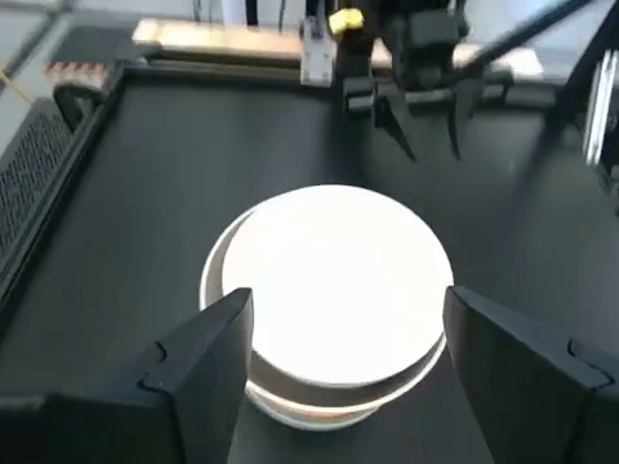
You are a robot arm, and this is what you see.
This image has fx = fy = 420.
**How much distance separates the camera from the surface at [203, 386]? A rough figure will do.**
7 centimetres

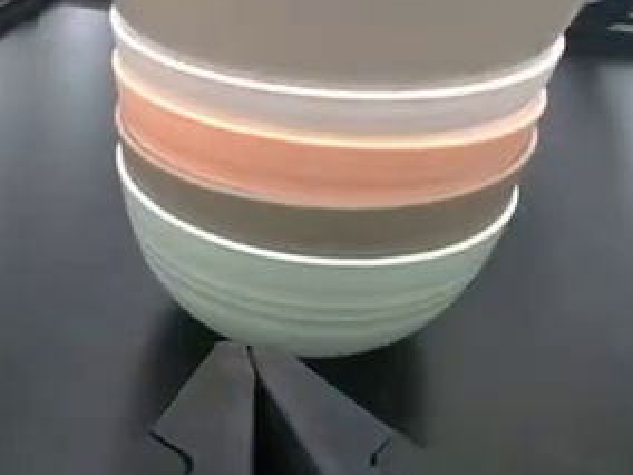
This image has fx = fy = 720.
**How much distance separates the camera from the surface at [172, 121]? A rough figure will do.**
22 centimetres

